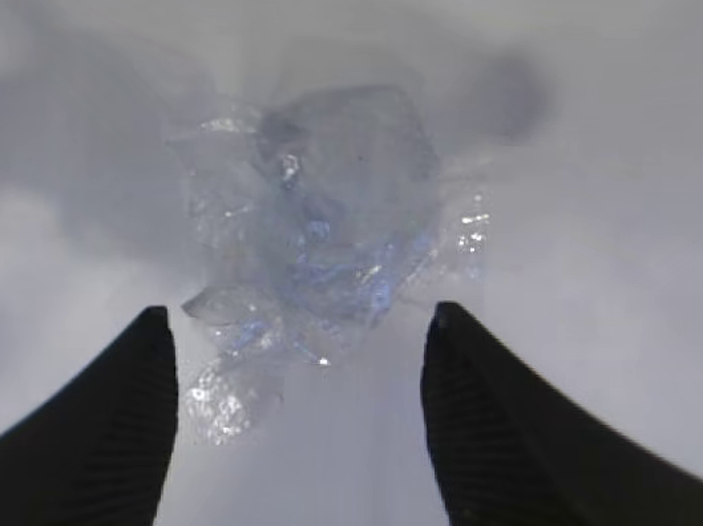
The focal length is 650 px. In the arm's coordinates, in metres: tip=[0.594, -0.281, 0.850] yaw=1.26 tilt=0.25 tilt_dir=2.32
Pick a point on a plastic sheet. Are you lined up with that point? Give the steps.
Plastic sheet: at (315, 238)
Going straight down, the gripper lands at: (268, 238)
Gap right in the image: about 0.013 m
Gap up in the image: about 0.000 m
Image right, in the arm's axes = (cos(yaw), sin(yaw)) = (cos(1.26), sin(1.26)) = (0.306, 0.952)
Image up, in the arm's axes = (-sin(yaw), cos(yaw)) = (-0.952, 0.306)
Move = gap right * image right + gap up * image up = 0.013 * (0.306, 0.952) + 0.000 * (-0.952, 0.306) = (0.004, 0.012) m
Target = tip + move = (0.594, -0.281) + (0.004, 0.012) = (0.598, -0.269) m
Distance to move = sqrt(0.004^2 + 0.012^2) = 0.013 m
Lined up (within 0.02 m)? 0.013 < 0.02, so yes
